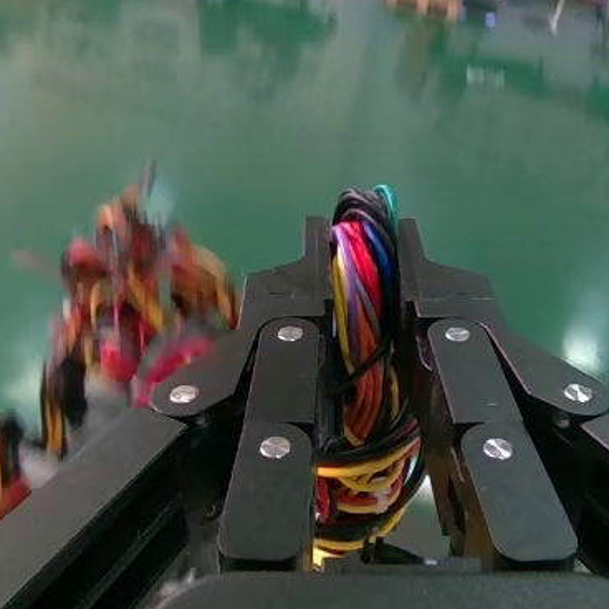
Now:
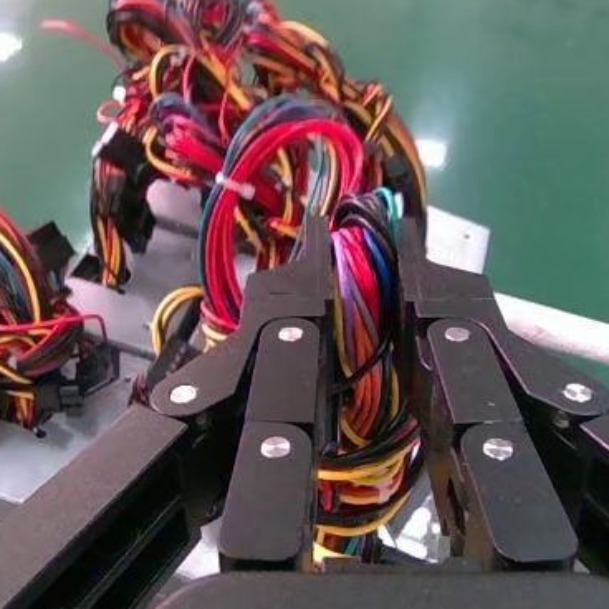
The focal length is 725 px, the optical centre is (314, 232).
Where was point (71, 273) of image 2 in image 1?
[24, 451]
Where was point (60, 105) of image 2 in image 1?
[2, 254]
